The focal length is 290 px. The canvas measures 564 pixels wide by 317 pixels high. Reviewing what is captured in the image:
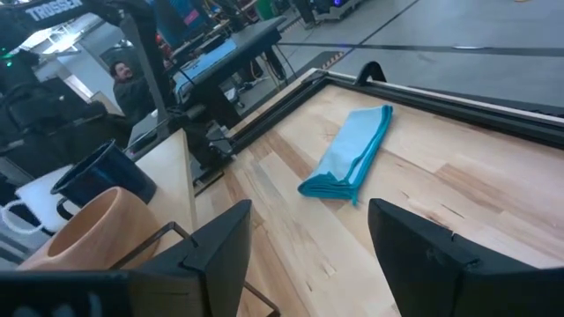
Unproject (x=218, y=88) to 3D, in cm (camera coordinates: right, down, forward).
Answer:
(-23.1, -26.2, 103.5)

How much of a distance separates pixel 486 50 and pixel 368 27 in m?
1.772

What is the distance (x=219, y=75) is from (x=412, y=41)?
2.349m

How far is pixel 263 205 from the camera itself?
0.514 metres

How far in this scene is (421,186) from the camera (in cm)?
36.6

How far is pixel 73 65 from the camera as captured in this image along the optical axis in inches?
152.22

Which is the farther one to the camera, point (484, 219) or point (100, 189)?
point (100, 189)

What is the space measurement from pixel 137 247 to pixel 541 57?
7.567ft

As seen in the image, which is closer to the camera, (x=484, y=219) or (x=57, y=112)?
(x=484, y=219)

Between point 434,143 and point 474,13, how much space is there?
9.250 feet

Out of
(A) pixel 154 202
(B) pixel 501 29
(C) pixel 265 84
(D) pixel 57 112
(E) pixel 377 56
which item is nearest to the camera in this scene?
(A) pixel 154 202

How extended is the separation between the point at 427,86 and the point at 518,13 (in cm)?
92.3

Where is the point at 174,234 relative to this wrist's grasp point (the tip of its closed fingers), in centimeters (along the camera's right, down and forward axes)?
(-12.4, 6.0, 19.2)

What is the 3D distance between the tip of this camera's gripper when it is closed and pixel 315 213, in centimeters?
33.2

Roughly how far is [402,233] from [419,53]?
9.264 ft

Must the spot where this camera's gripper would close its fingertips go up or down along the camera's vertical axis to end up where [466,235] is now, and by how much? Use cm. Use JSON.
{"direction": "down", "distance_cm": 5.9}

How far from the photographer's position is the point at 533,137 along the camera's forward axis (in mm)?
332

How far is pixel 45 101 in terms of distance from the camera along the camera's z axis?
44.5cm

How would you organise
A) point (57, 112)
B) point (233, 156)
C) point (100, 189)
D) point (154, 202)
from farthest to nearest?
point (233, 156) > point (57, 112) > point (154, 202) > point (100, 189)

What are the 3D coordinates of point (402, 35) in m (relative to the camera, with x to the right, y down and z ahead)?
(1.217, -1.275, 2.890)

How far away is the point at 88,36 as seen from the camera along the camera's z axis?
3796 millimetres

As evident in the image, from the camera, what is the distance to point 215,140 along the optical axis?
2.530 ft

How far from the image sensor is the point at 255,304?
370 mm

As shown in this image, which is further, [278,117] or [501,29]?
[501,29]

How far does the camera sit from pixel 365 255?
337mm

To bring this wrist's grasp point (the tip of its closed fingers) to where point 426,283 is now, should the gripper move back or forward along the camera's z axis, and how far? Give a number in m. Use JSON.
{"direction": "back", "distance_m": 0.039}

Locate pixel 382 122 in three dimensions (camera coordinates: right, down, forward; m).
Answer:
(0.169, -0.064, 0.483)
